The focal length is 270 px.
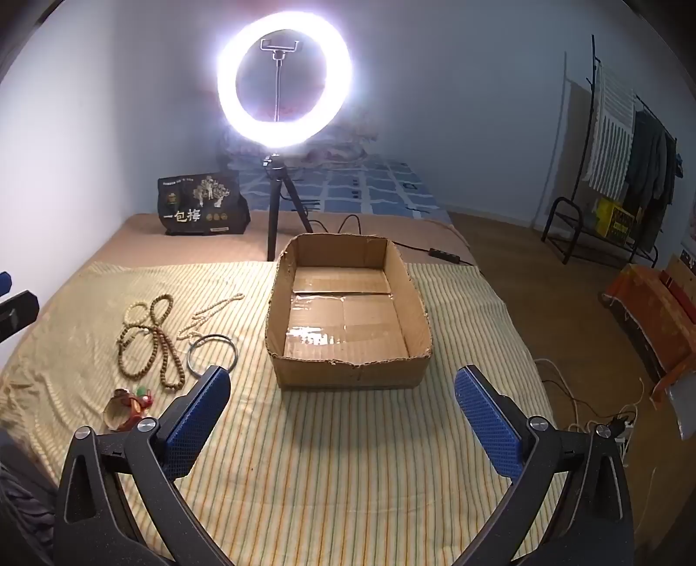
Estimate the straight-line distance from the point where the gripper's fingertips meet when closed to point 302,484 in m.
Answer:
0.17

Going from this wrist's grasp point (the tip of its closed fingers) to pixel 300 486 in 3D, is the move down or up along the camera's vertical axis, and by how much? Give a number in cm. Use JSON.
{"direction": "down", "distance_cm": 14.5}

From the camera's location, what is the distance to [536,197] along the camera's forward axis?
157.8 cm

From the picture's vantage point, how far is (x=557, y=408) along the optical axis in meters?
0.56

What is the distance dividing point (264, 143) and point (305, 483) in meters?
0.51

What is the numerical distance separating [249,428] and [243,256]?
0.36 m

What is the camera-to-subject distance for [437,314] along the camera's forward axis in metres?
0.39

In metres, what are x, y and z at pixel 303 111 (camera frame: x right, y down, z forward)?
(-0.064, -0.297, 0.372)

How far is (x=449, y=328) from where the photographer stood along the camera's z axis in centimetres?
37.0

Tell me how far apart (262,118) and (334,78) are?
0.16m

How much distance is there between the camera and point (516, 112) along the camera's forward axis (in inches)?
48.57

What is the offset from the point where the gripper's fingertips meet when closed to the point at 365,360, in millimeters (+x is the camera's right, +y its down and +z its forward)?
(27, 48, 184)

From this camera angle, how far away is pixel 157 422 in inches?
2.43

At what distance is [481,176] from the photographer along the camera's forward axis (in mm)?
1576

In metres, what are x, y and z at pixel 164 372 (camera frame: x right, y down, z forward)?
(-0.227, 0.105, 0.276)

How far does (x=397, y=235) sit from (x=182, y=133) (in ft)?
3.11

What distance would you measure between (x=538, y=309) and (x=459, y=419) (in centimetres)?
99.4

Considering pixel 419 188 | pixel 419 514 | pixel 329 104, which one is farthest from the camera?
pixel 419 188

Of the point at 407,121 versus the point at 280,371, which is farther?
the point at 407,121

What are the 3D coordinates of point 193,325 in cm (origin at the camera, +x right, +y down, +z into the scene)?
(-21.7, 5.1, 34.6)

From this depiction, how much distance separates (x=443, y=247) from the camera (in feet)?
1.92

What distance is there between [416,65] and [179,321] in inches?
70.41

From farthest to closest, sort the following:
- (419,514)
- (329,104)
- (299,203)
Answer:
(299,203)
(329,104)
(419,514)

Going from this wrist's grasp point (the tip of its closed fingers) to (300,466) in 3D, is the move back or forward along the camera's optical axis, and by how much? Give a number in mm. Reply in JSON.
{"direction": "forward", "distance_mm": 85}

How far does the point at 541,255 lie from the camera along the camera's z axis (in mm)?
1352

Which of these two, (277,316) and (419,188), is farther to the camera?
(419,188)
